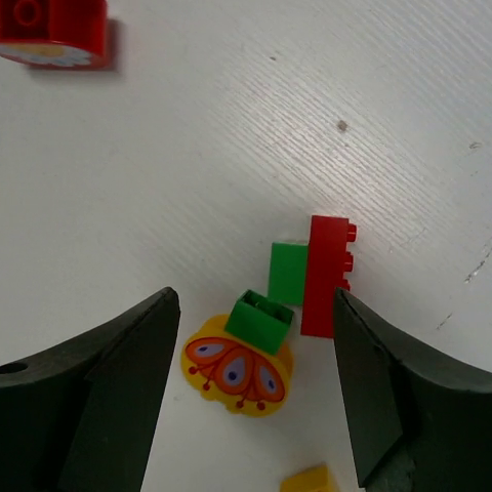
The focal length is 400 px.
left/right shift for the orange-yellow brick at 309,477: right by 2.9 centimetres
the green brick at 258,322 fingertip range: 6.9 centimetres
